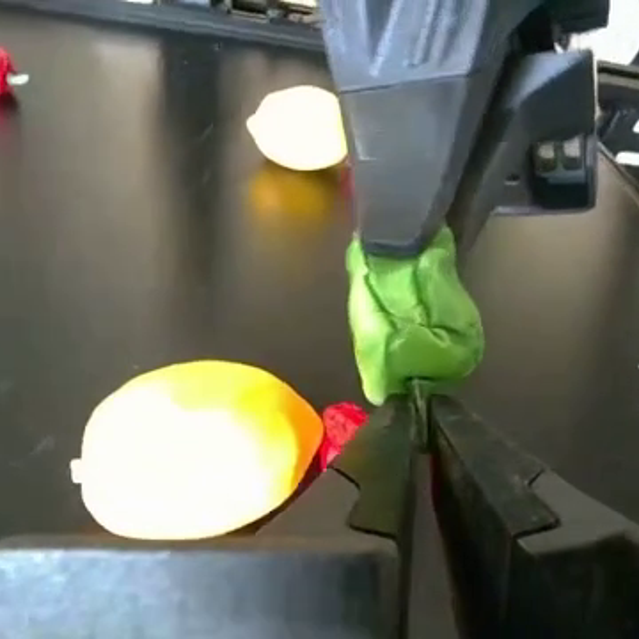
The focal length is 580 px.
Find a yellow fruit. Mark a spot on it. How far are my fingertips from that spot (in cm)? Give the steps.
Where the fingertips would meet: at (426, 424), depth ≈ 11.0 cm
Yellow fruit: at (201, 437), depth ≈ 17.1 cm
Ahead = object depth - fingertip depth = 17.1 - 11.0 = 6.1 cm
Right of the fingertips ≈ -6.1 cm
Down from the fingertips ≈ 1.5 cm
Straight-line distance = sqrt(ahead^2 + right^2 + down^2) = sqrt(6.1^2 + (-6.1)^2 + 1.5^2) = 8.8 cm
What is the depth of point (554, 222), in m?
0.425
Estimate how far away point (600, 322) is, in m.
0.352
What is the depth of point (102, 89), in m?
0.401
